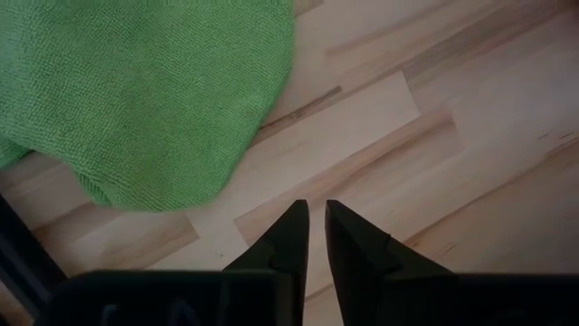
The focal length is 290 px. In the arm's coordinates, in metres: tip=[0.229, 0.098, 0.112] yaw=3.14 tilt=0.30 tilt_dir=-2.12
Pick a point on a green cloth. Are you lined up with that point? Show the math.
Green cloth: pixel (135, 90)
Going straight down, the gripper lands at: (280, 174)
Offset right in the picture ~ -0.095 m
Offset up in the picture ~ 0.060 m
Picture right, in the arm's axes = (cos(yaw), sin(yaw)) = (cos(3.14), sin(3.14)) = (-1.000, 0.002)
Picture up, in the arm's axes = (-sin(yaw), cos(yaw)) = (-0.002, -1.000)
Move = offset right * picture right + offset up * picture up = -0.095 * (-1.000, 0.002) + 0.060 * (-0.002, -1.000) = (0.095, -0.060) m
Target = tip + move = (0.229, 0.098) + (0.095, -0.060) = (0.324, 0.038) m
Length of the move = sqrt(0.095**2 + (-0.060)**2) = 0.112 m
Lined up (within 0.02 m)? 0.112 >= 0.02, so no
